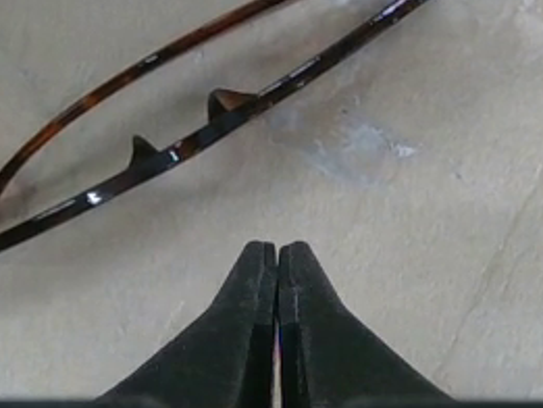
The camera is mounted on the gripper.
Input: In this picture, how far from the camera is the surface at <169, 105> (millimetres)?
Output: 212 millimetres
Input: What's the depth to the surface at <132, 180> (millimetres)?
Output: 181 millimetres
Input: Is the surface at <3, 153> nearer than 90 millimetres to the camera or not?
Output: no
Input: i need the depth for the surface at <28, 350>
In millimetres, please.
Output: 221 millimetres
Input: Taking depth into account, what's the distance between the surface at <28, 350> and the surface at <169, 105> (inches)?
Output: 3.0 inches
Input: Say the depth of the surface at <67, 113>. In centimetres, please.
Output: 21.3 centimetres
